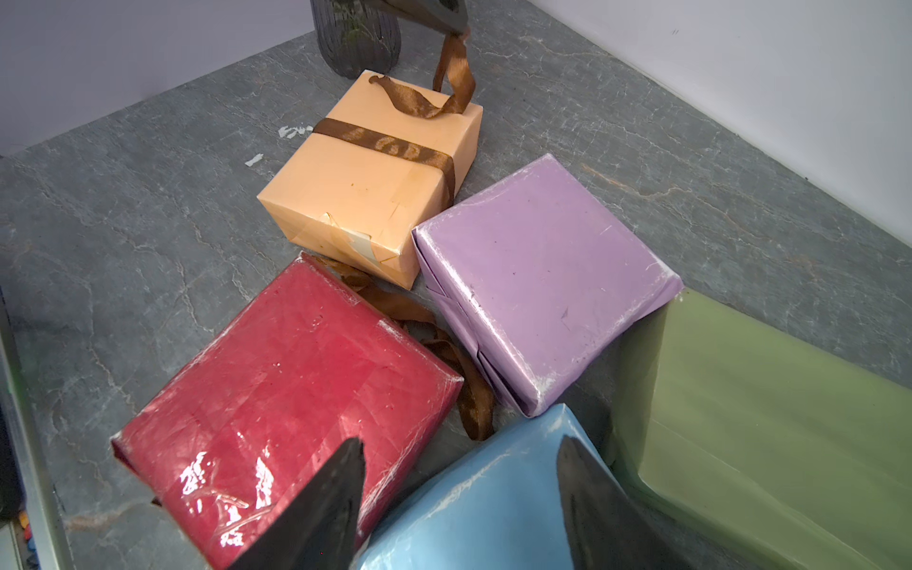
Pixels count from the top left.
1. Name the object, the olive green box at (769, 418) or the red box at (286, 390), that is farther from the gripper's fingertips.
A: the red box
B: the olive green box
B
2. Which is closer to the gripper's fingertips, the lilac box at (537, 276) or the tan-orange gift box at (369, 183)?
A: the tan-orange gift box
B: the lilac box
B
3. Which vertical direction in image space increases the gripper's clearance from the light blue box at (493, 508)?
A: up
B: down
A
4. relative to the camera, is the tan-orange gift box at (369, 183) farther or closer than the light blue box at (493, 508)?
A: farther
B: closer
A
